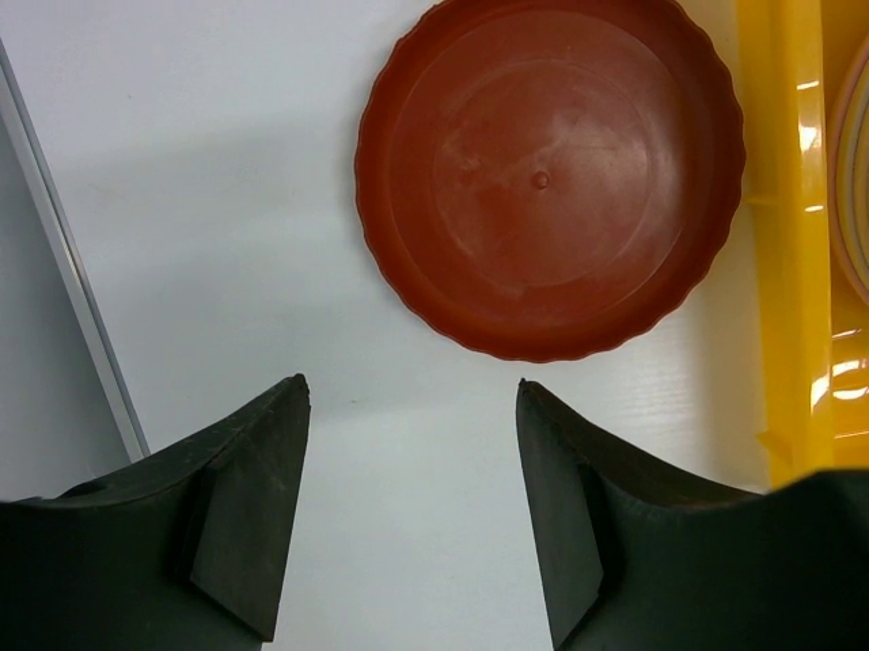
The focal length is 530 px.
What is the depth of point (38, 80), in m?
0.255
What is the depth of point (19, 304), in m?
0.291
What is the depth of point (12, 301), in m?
0.291
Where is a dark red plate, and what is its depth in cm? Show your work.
Pixel: (550, 170)
Endpoints: (356, 181), (740, 181)
Apparent size = 740 - 356 = 384 px
Physical size ≈ 17.4 cm
Distance = focal length × physical size / apparent size = 530 × 17.4 / 384 = 24.0 cm
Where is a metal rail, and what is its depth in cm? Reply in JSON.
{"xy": [76, 285], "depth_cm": 28.3}
